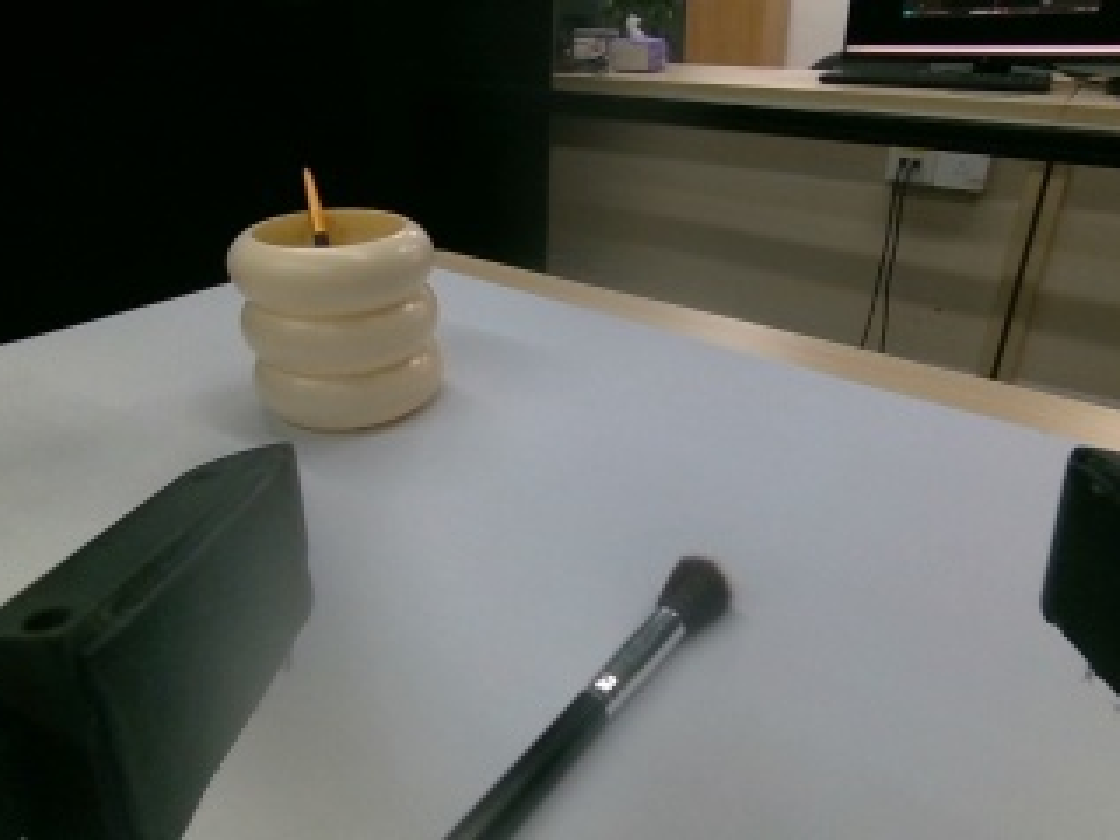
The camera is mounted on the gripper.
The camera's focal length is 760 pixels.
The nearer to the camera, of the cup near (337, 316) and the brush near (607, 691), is the brush.
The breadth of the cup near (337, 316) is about 3.8 in.
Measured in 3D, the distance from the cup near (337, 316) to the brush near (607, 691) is 9.1 in.
